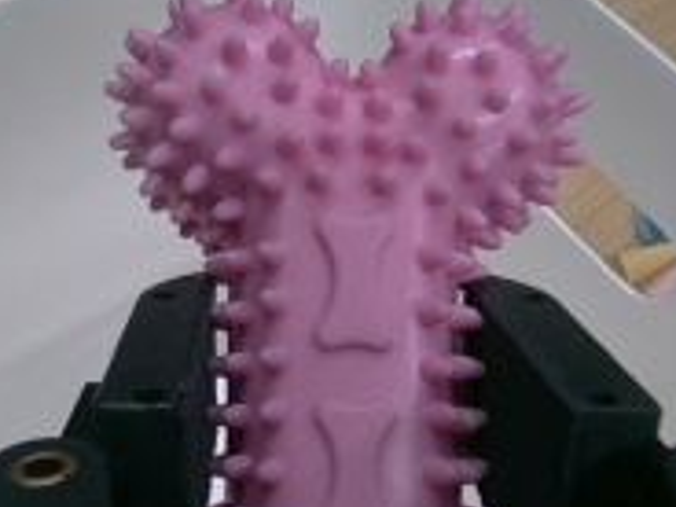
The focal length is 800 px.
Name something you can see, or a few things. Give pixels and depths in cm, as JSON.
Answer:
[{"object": "pink spiky bone toy", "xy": [347, 387], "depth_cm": 8.5}]

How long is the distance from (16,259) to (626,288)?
179 mm

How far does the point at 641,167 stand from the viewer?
8.34 inches

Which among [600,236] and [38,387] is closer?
[38,387]

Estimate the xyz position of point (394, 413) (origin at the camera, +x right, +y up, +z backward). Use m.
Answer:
(0.006, -0.017, -0.085)

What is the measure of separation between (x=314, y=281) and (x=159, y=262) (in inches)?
8.20

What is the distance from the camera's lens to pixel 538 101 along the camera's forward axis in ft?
0.326

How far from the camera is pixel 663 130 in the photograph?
0.663ft

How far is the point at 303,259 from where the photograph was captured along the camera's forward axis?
9.0cm

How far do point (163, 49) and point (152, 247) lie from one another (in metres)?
0.192

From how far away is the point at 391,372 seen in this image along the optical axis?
0.285ft

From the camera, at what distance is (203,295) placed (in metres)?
0.099

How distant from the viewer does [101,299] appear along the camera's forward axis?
0.277 meters

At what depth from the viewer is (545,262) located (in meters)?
0.256

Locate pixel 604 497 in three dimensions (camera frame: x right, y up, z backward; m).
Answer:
(0.025, -0.023, -0.077)

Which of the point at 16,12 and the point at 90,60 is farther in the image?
the point at 90,60

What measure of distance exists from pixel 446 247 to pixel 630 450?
0.030 m

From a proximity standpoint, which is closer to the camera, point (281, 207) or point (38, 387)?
point (281, 207)
